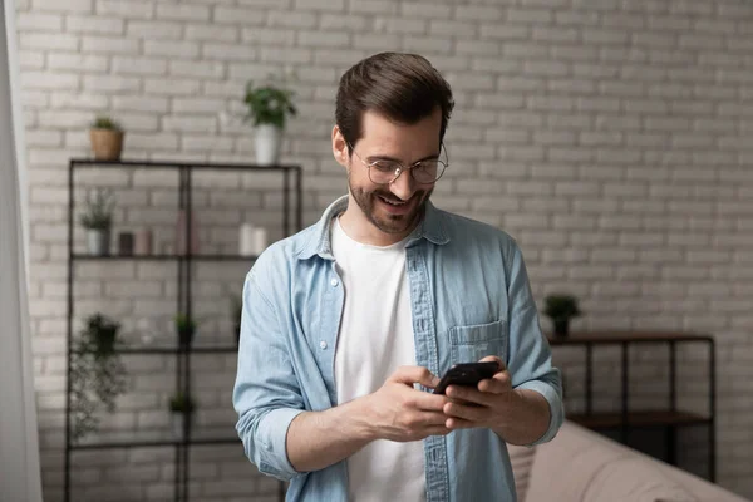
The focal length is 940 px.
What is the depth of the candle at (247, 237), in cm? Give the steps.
Edges: (247, 223), (245, 256)
True size parallel to the image plane ≈ 15.2 cm
Apparent size = √((247 − 245)² + (256 − 223)²) = 33 px
Distance = focal length × true size / apparent size = 940 × 15.2 / 33 = 433.0 cm
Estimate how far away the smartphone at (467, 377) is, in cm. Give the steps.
Edges: (438, 382), (501, 369)
True size parallel to the image plane ≈ 9.8 cm
Apparent size = √((501 − 438)² + (382 − 369)²) = 64 px
Distance = focal length × true size / apparent size = 940 × 9.8 / 64 = 143.9 cm
